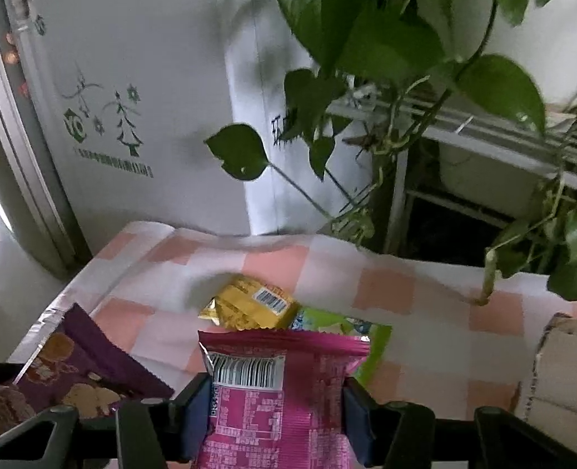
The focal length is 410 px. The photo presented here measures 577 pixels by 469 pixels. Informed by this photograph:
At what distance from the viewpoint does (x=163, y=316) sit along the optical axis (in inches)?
13.99

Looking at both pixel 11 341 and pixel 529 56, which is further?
pixel 11 341

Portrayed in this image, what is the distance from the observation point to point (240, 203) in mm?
419

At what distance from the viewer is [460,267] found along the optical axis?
0.395 m

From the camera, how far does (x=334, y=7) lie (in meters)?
0.214

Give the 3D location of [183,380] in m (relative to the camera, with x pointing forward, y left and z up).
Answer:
(0.299, 0.082, -0.113)

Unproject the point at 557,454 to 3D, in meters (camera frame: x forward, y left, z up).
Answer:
(0.059, -0.054, -0.041)

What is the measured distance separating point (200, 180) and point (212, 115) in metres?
0.088

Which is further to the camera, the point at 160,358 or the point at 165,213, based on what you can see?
the point at 165,213

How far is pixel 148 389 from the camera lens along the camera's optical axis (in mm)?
186

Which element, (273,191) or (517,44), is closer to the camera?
(517,44)

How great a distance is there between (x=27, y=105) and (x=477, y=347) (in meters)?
0.806

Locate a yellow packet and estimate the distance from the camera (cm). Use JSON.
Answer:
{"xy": [251, 307], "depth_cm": 33.9}

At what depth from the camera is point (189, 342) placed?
13.02 inches

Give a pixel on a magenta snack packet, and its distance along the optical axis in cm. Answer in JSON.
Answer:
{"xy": [276, 409], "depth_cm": 12.3}

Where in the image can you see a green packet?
(343,329)

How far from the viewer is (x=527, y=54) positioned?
0.248 m

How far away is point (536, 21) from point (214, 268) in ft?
1.169

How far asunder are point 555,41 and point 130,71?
40.5cm

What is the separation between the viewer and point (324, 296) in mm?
370
